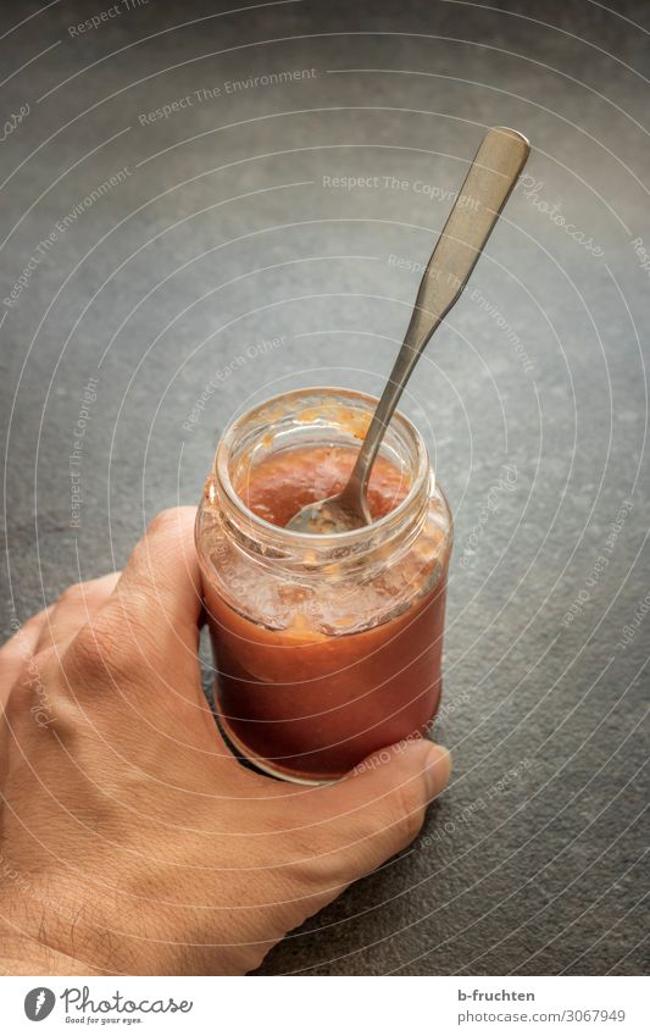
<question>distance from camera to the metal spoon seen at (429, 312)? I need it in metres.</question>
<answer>0.504</answer>
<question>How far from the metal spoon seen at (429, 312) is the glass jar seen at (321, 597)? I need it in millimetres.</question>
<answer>86</answer>
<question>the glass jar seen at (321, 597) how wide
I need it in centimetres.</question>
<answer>6.9</answer>
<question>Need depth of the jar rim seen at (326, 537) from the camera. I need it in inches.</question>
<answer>19.8</answer>
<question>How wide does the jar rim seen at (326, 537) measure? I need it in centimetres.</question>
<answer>6.1</answer>
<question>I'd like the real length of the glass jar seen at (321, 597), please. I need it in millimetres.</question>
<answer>114</answer>
